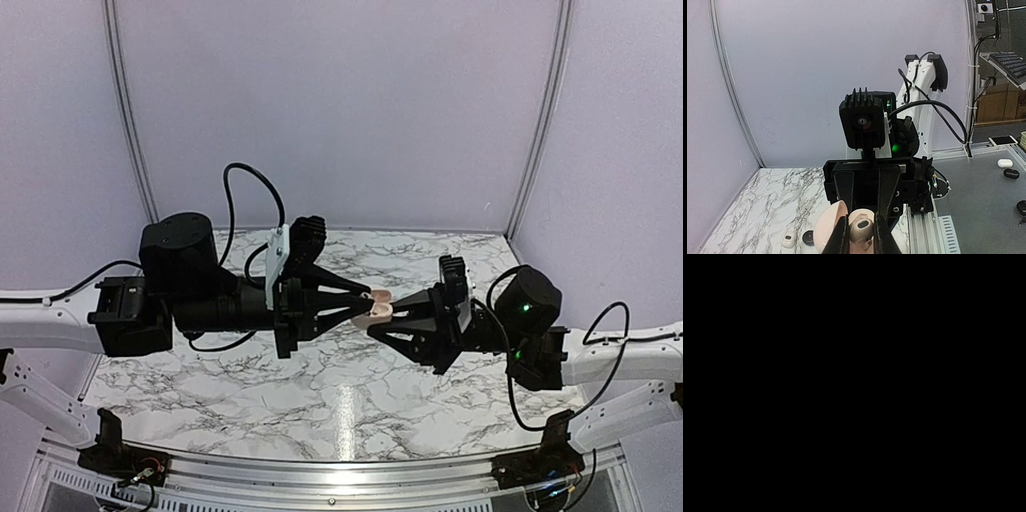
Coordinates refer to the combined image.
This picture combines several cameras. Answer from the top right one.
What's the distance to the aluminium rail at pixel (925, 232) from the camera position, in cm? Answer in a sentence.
Seen from the camera, the aluminium rail at pixel (925, 232) lies at a depth of 40.8 centimeters.
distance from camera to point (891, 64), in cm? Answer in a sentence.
Point (891, 64) is at a depth of 59.2 centimeters.
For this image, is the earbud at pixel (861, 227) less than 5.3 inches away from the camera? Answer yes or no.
yes
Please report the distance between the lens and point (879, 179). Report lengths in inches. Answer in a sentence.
In camera coordinates, point (879, 179) has a depth of 7.0 inches.
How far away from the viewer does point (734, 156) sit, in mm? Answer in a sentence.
In this image, the depth of point (734, 156) is roughly 700 millimeters.
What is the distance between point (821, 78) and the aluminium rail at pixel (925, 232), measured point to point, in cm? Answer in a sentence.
The aluminium rail at pixel (925, 232) lies at a distance from point (821, 78) of about 62.0 centimeters.
